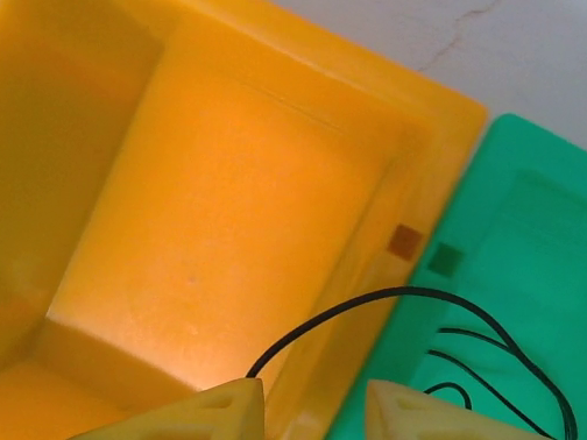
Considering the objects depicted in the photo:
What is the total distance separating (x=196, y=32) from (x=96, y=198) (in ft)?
0.302

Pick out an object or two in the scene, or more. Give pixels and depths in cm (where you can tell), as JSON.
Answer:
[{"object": "orange bin", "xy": [206, 191], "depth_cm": 18.3}, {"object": "black wire", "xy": [401, 291]}]

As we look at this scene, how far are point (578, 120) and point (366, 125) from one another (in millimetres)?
102

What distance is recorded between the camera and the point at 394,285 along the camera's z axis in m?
0.103

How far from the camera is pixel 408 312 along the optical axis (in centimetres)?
10.2

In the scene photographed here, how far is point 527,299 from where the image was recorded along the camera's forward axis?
0.171m

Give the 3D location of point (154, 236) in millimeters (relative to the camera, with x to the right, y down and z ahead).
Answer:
(-56, 7, 186)

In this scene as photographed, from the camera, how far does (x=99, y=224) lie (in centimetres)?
18.7

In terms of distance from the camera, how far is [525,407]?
174mm

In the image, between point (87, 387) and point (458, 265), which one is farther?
point (87, 387)

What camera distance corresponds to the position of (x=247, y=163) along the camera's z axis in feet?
0.591

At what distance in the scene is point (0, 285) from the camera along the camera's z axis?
15.4cm

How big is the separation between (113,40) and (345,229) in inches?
4.03

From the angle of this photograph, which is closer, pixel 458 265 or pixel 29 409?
pixel 458 265

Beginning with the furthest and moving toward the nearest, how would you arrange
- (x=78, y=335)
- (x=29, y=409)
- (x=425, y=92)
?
(x=78, y=335), (x=29, y=409), (x=425, y=92)

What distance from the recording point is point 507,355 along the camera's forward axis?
17.4 cm

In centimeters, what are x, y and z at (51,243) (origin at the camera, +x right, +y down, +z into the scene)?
(-8.9, 0.9, 17.1)

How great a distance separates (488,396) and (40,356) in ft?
0.607
